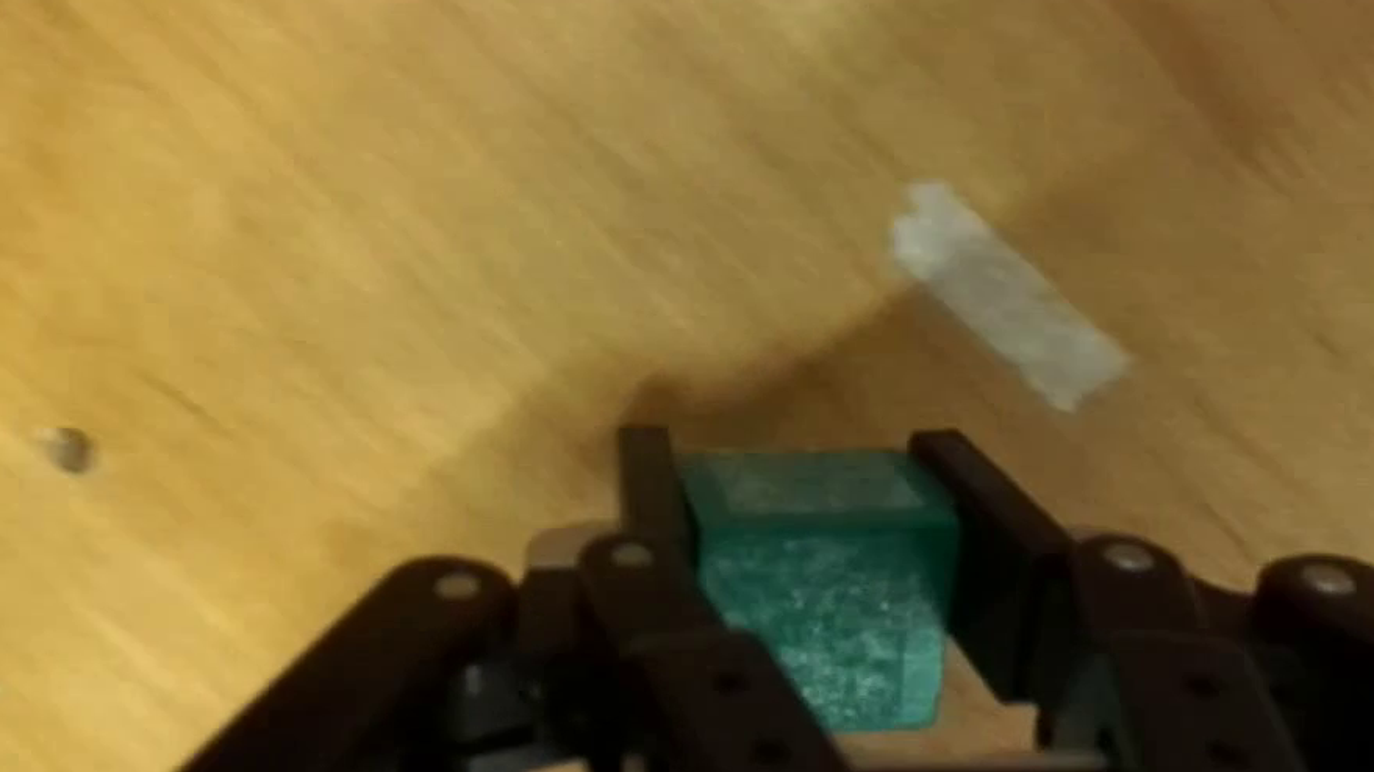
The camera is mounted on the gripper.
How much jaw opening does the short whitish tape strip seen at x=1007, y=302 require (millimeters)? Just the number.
13
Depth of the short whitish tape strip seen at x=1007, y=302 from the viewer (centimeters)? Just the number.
17.6
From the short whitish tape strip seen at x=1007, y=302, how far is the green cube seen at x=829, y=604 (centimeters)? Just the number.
6.1
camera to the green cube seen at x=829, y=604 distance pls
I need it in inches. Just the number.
5.7
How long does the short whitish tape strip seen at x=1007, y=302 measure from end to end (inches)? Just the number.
1.6
